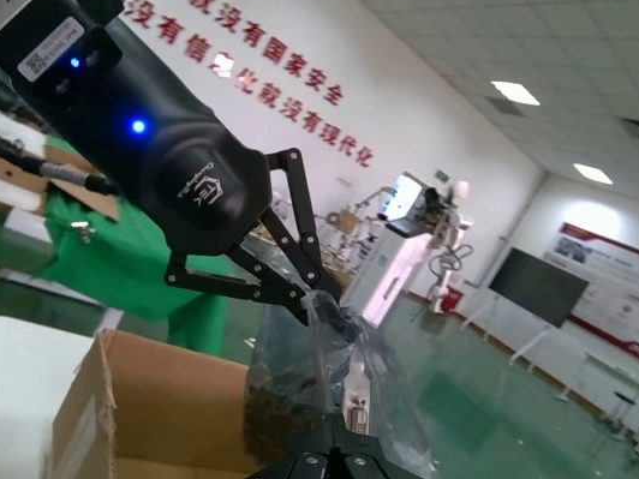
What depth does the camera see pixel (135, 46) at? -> 24.6 centimeters.
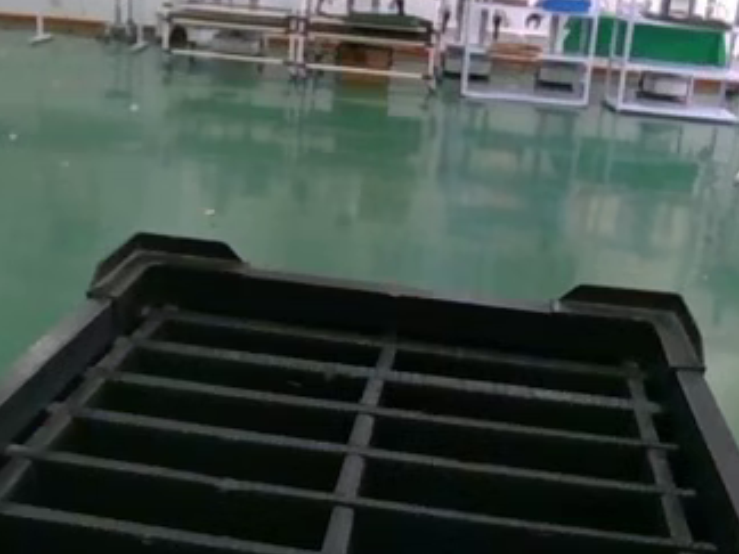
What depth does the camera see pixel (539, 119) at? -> 549.9 centimeters.
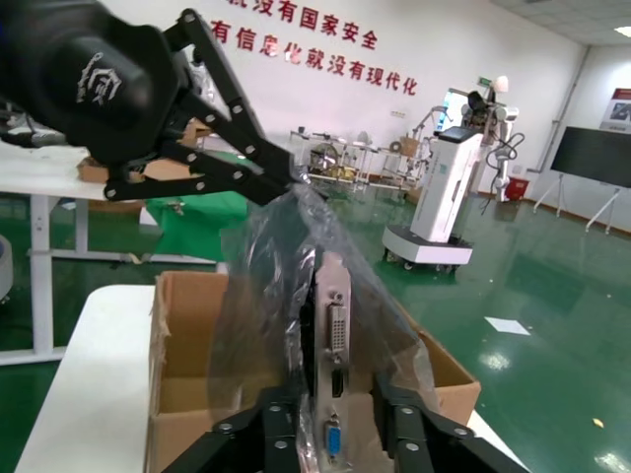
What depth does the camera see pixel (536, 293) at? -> 331.9 centimeters.
